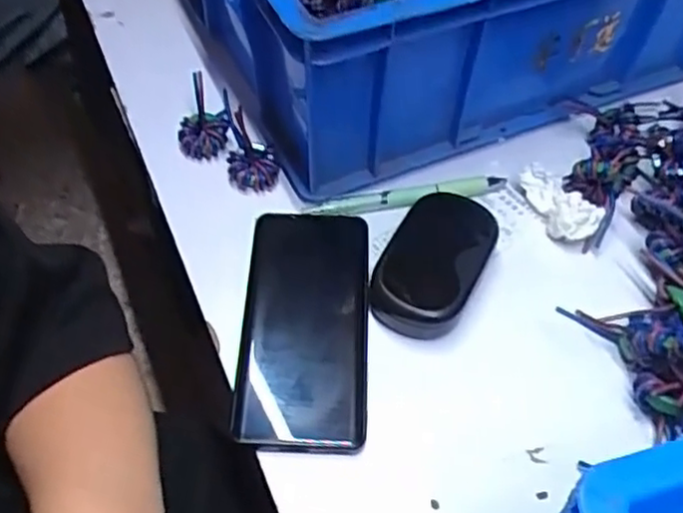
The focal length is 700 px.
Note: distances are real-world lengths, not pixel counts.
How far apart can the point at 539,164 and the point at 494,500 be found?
9.32 inches

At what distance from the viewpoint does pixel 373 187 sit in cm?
48.8

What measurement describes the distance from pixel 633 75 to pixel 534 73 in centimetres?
10.9

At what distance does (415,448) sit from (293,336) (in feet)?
0.321

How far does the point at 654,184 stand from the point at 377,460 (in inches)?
11.12

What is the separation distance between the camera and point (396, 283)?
0.431m

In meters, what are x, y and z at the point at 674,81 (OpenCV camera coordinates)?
(0.273, -0.143, 0.576)

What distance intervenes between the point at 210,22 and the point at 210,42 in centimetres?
2.6

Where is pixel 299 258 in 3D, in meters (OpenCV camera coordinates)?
(-0.028, 0.002, 0.464)

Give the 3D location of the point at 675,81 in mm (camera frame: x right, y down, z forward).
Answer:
(274, -144, 577)

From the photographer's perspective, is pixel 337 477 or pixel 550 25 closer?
pixel 337 477

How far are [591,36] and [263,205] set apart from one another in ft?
0.849

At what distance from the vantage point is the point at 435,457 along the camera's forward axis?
1.285 ft

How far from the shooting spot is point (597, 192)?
0.485 metres

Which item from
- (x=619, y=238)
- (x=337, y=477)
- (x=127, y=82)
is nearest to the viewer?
(x=337, y=477)

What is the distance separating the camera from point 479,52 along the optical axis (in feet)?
1.506

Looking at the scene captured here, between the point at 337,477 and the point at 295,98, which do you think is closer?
the point at 337,477

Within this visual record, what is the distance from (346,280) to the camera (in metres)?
0.463

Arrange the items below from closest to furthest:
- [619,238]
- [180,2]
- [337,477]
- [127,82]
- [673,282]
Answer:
[337,477], [673,282], [619,238], [127,82], [180,2]

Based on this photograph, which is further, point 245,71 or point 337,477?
point 245,71

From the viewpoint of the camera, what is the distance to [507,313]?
455mm

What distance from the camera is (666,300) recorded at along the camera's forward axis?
437 millimetres

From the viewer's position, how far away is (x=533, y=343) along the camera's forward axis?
0.439 meters
